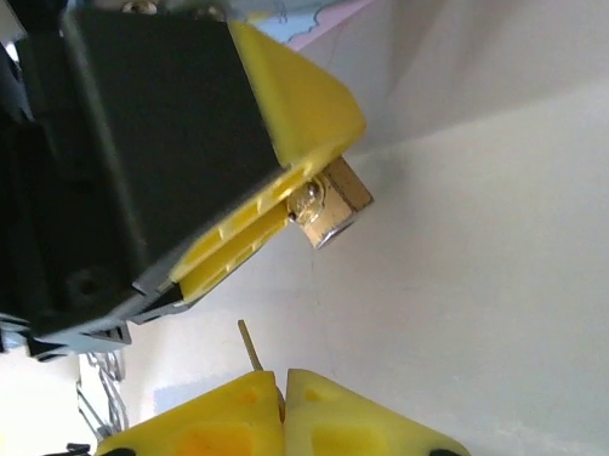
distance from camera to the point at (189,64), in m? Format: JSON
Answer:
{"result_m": 0.09}
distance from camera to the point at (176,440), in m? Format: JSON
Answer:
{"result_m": 0.07}
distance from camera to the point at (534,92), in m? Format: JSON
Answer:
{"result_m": 0.11}
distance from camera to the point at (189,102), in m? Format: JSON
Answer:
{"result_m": 0.09}
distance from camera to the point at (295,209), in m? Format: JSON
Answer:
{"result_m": 0.12}
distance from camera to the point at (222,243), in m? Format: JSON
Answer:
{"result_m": 0.10}
